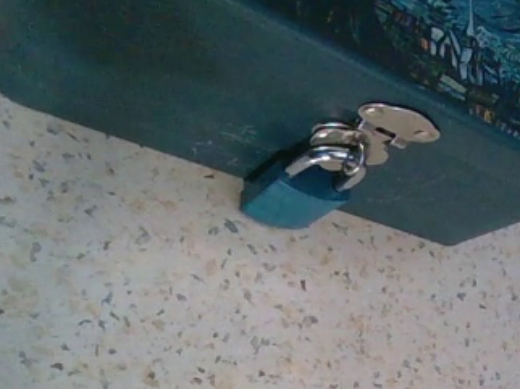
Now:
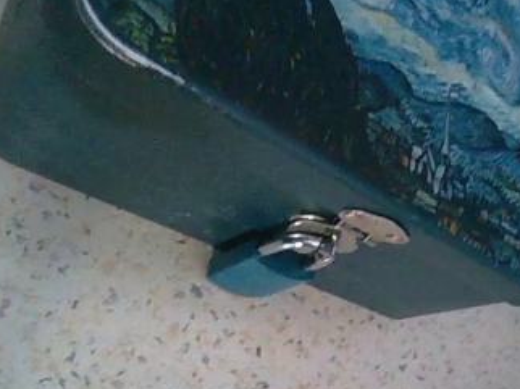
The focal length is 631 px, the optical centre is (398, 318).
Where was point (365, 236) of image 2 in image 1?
[392, 137]
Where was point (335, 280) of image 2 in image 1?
[374, 202]
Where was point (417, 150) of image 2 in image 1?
[437, 32]
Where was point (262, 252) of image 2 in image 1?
[289, 173]
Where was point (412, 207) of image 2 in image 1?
[437, 93]
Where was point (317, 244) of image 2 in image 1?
[344, 156]
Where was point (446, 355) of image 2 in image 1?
[508, 282]
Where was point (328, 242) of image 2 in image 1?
[356, 153]
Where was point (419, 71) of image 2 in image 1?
out of view
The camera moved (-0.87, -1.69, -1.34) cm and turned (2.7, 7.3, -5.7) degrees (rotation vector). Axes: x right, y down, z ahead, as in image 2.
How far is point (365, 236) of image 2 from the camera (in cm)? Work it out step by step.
Match in image 1: (392, 137)
Lens distortion: small
With the camera's turn undone = (392, 137) rotated by (-2.7, -7.3, 5.7) degrees = (328, 164)
Disparity in y = 164 - 236 = -72 px
Pixels from centre = 164 - 318 = -154 px
Depth = (focal length * move down - pixels from centre * move ahead) / disparity = (631 * (-1.69) - (-154) * (-1.34)) / (-72) = (-1066.39 - 206.36) / (-72) = -1272.75 / (-72) = 17.7 cm
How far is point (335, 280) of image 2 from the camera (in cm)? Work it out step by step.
Match in image 1: (374, 202)
Lens distortion: small
With the camera's turn undone = (374, 202) rotated by (-2.7, -7.3, 5.7) degrees = (304, 225)
Disparity in y = 225 - 280 = -55 px
Pixels from centre = 225 - 318 = -93 px
Depth = (focal length * move down - pixels from centre * move ahead) / disparity = (631 * (-1.69) - (-93) * (-1.34)) / (-55) = (-1066.39 - 124.62) / (-55) = -1191.01 / (-55) = 21.7 cm
